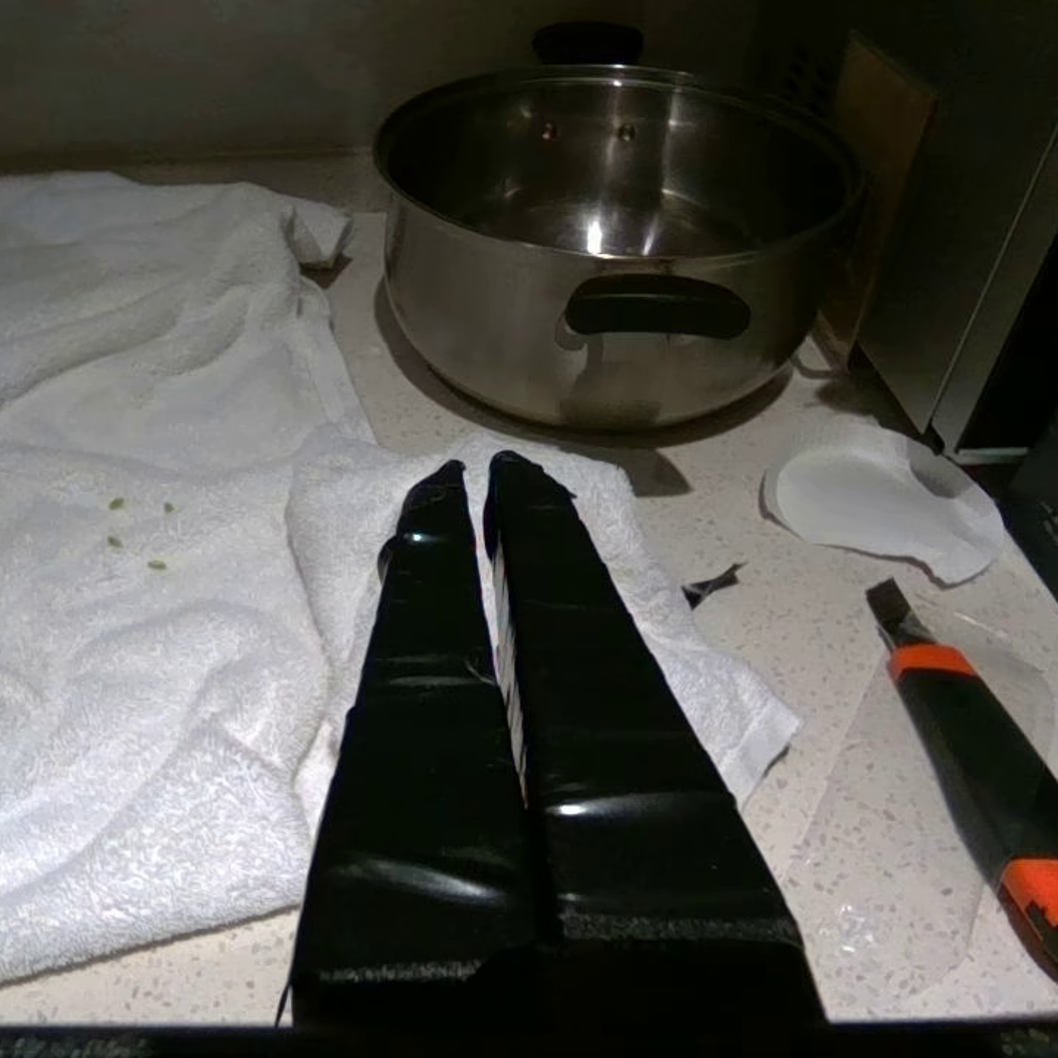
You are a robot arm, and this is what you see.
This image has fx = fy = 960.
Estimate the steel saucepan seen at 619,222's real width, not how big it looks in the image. 21.9 cm
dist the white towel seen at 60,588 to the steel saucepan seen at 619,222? 40.2 cm
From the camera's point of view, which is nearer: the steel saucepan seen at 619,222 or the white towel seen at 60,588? the white towel
